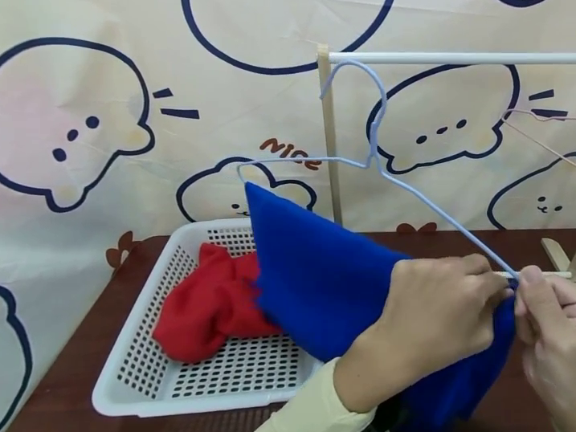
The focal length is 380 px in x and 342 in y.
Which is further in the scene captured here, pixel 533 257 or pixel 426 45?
pixel 533 257

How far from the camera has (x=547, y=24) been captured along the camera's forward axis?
471 mm

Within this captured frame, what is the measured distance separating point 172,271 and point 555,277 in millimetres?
570

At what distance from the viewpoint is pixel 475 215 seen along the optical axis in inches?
28.43

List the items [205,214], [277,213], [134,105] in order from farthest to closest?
[205,214] → [134,105] → [277,213]

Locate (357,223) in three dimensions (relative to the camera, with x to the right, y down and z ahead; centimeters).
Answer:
(14.2, 1.7, 78.7)

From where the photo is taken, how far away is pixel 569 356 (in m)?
0.231

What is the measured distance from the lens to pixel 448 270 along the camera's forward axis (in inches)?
10.96

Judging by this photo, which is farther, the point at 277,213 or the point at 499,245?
the point at 499,245

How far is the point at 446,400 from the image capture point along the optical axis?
33.5cm

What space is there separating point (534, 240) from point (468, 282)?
610mm

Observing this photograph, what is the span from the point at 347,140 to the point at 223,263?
0.310 meters

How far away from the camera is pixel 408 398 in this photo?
1.027 ft

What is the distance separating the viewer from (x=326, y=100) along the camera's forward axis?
43.8 centimetres

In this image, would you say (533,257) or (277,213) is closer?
(277,213)

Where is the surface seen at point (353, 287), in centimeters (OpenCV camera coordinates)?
(7.3, 9.0, 43.5)

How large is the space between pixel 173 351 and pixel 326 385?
36.6 centimetres

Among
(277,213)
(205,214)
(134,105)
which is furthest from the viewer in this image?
(205,214)

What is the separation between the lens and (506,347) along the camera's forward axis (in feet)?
1.087

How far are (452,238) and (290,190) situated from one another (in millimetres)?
359

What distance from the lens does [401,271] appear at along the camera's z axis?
303mm

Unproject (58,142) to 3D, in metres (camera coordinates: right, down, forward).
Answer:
(-0.315, -0.118, 0.632)

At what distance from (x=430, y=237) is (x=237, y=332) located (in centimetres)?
42.6
